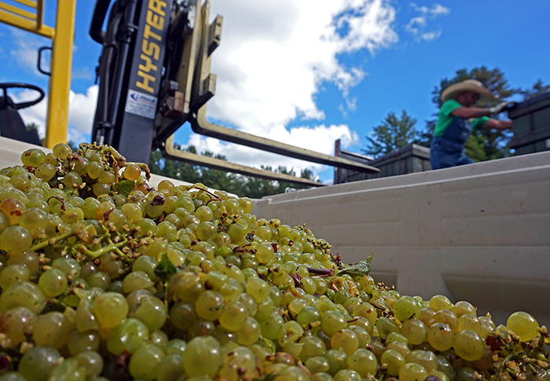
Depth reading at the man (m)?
2.92 m.
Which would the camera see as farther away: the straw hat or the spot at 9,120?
The straw hat.
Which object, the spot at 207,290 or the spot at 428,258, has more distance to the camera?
The spot at 428,258.
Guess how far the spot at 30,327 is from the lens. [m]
0.75 m.
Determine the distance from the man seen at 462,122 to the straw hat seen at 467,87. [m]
0.26 m.
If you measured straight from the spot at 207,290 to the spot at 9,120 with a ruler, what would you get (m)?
1.92 m.
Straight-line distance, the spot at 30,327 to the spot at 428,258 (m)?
1.08 m.
